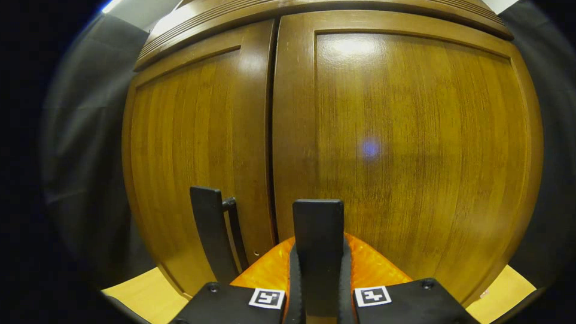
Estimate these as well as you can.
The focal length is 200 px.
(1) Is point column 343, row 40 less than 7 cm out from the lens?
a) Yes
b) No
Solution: b
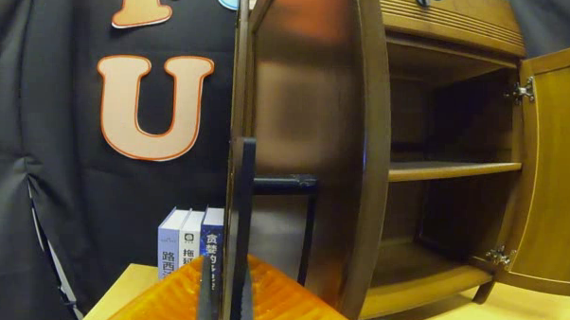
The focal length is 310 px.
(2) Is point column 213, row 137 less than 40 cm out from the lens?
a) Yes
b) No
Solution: b
